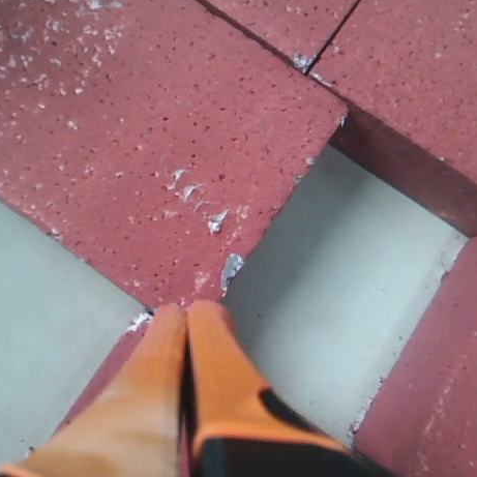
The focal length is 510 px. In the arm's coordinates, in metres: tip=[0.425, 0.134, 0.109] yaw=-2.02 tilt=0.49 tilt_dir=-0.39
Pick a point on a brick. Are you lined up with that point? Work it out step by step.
Brick: pixel (52, 89)
Spot straight below the gripper: (191, 315)
Offset right in the image ≈ -0.062 m
Offset up in the image ≈ 0.093 m
Image right, in the arm's axes = (cos(yaw), sin(yaw)) = (cos(-2.02), sin(-2.02)) = (-0.434, -0.901)
Image up, in the arm's axes = (-sin(yaw), cos(yaw)) = (0.901, -0.434)
Move = offset right * image right + offset up * image up = -0.062 * (-0.434, -0.901) + 0.093 * (0.901, -0.434) = (0.111, 0.015) m
Target = tip + move = (0.425, 0.134) + (0.111, 0.015) = (0.536, 0.149) m
Length of the move = sqrt(0.111^2 + 0.015^2) = 0.112 m
Lined up (within 0.02 m)? 0.112 >= 0.02, so no
